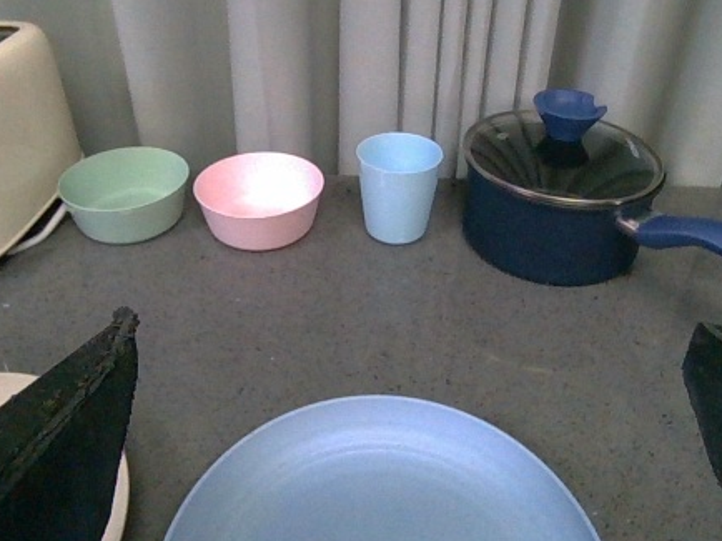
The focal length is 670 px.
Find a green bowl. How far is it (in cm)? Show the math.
Location: (123, 193)
Edges: (60, 195), (183, 195)
Size in the image = 183 - 60 = 123 px
Actual size ≈ 11.0 cm
Distance from the camera = focal length × actual size / size in the image = 670 × 11.0 / 123 = 59.9 cm
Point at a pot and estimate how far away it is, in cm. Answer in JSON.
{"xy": [563, 183], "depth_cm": 52.1}
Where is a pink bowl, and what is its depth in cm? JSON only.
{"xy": [257, 197], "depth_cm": 64.3}
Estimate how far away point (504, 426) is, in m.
0.426
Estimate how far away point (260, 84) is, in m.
0.644
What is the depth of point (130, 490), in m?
0.386
